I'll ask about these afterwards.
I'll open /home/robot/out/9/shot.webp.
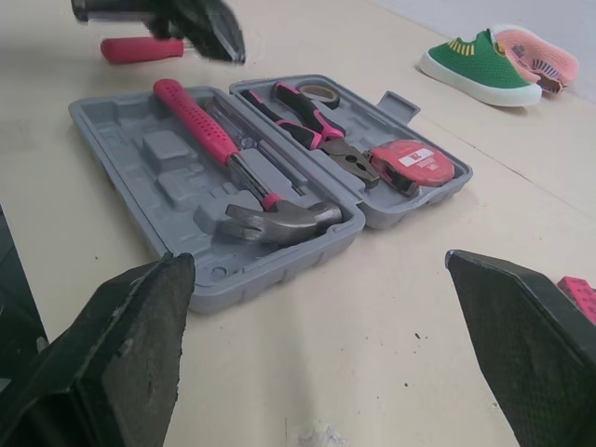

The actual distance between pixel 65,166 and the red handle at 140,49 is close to 19 centimetres.
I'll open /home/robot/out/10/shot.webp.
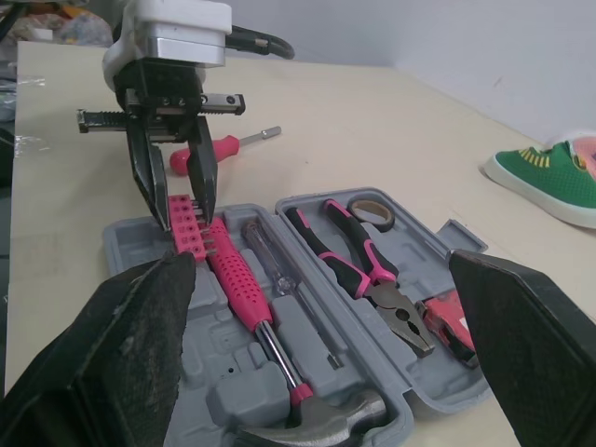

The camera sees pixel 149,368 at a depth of 7 centimetres.
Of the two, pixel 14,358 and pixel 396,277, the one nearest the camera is pixel 14,358.
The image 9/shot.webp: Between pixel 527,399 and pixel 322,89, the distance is 34 centimetres.
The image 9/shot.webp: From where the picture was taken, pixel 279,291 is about 20 centimetres away.
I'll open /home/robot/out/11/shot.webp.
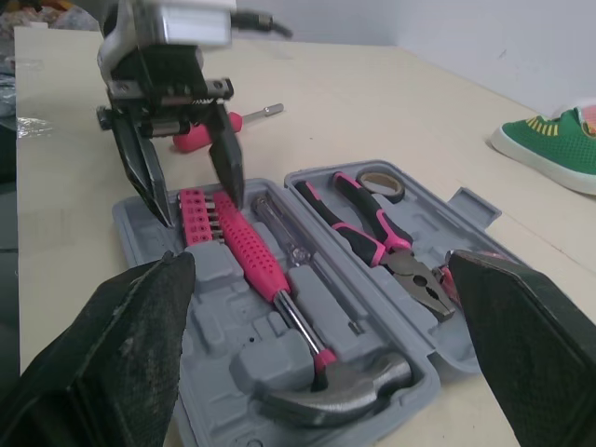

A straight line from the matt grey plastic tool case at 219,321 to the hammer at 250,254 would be 5 centimetres long.
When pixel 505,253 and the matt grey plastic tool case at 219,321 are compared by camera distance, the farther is pixel 505,253.
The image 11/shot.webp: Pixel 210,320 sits 19 centimetres from the camera.
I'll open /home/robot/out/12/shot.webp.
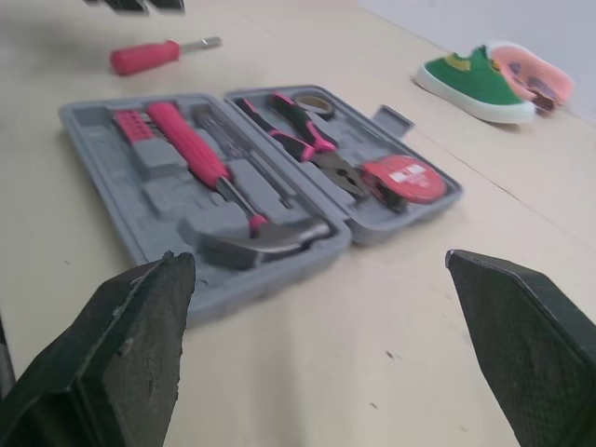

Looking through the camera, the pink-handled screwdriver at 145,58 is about 36 centimetres away.
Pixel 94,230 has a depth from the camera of 20 centimetres.
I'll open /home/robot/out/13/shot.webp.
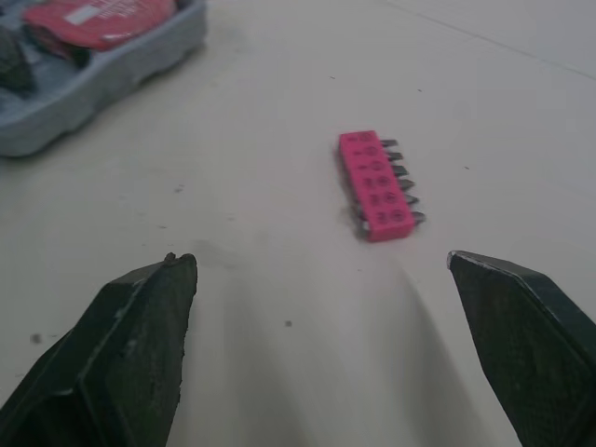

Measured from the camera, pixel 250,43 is 19 centimetres away.
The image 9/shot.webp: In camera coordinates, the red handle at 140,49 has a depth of 36 centimetres.
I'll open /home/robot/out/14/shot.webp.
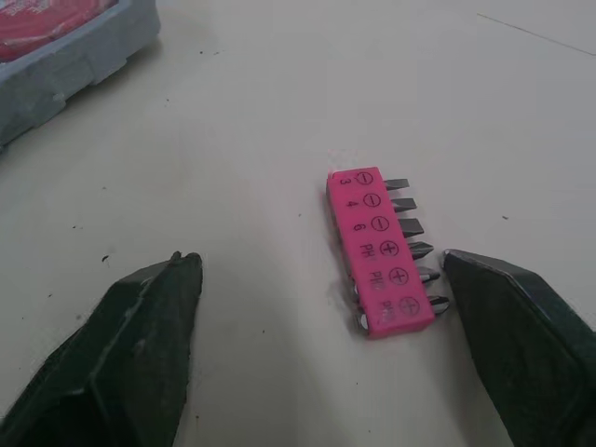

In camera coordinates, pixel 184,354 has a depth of 8 centimetres.
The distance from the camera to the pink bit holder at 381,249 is 9 centimetres.
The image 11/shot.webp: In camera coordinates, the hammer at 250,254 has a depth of 22 centimetres.
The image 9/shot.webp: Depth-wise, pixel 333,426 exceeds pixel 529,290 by 8 centimetres.
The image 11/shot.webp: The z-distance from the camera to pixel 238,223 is 25 centimetres.
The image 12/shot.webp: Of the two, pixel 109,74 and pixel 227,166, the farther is pixel 109,74.
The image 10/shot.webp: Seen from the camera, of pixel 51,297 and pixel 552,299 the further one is pixel 51,297.
